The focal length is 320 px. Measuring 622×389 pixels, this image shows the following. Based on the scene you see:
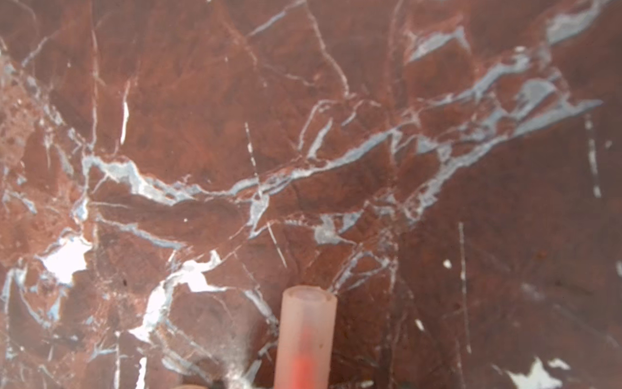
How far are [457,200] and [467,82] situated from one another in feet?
0.104

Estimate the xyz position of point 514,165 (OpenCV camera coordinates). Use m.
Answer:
(0.057, -0.007, 0.091)

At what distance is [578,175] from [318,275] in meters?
0.076

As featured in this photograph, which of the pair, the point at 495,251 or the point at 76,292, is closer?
the point at 495,251

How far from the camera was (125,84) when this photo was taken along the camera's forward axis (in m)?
0.114

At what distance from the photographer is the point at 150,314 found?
0.110 m

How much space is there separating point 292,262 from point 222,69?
0.063 meters

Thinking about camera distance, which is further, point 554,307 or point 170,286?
point 170,286

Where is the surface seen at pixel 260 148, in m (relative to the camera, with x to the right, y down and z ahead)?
(-0.016, -0.014, 0.104)

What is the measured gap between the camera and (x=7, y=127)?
0.123 metres

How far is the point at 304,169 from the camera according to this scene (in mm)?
102

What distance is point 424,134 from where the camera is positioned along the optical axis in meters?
0.096

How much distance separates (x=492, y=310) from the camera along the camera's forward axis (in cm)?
9.1

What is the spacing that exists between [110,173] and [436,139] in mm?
110

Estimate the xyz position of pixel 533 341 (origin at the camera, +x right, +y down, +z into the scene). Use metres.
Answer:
(0.062, 0.039, 0.089)

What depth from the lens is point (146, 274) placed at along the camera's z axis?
0.364ft

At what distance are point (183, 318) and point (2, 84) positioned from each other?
0.110 meters

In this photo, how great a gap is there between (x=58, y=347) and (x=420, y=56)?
15.8 centimetres

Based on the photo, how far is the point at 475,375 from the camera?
0.091 m

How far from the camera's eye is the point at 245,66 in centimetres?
10.6
